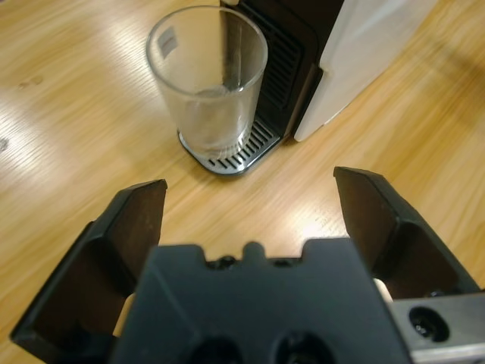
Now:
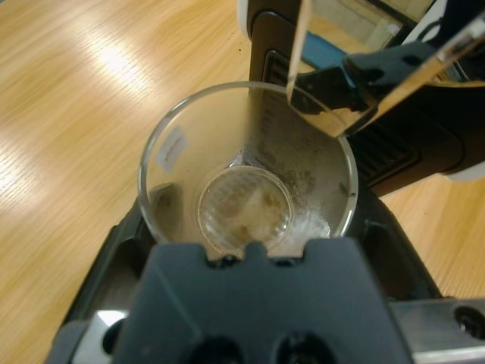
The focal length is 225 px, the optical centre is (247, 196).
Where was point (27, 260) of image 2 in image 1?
[57, 149]
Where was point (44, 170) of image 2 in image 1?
[76, 92]
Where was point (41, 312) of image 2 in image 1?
[62, 184]
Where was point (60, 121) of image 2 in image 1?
[92, 61]
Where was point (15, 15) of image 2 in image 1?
out of view
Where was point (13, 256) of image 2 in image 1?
[47, 146]
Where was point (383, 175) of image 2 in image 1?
[294, 77]
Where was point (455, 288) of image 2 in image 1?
hidden
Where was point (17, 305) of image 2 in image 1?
[44, 177]
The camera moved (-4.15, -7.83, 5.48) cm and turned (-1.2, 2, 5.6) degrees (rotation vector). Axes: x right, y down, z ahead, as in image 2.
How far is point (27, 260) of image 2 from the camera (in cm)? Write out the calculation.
Match in image 1: (57, 149)
Lens distortion: small
Without the rotation = (57, 149) rotated by (1.2, -2, -5.6) degrees = (38, 162)
Disparity in y = 162 - 260 = -98 px
Pixels from centre = 162 - 196 = -34 px
Depth = (focal length * move down - pixels from centre * move ahead) / disparity = (225 * (-7.83) - (-34) * 5.48) / (-98) = (-1761.75 - (-186.32)) / (-98) = -1575.43 / (-98) = 16.1 cm
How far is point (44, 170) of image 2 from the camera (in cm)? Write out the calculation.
Match in image 1: (76, 92)
Lens distortion: small
Without the rotation = (76, 92) rotated by (1.2, -2, -5.6) degrees = (52, 101)
Disparity in y = 101 - 170 = -69 px
Pixels from centre = 101 - 196 = -95 px
Depth = (focal length * move down - pixels from centre * move ahead) / disparity = (225 * (-7.83) - (-95) * 5.48) / (-69) = (-1761.75 - (-520.6)) / (-69) = -1241.15 / (-69) = 18.0 cm
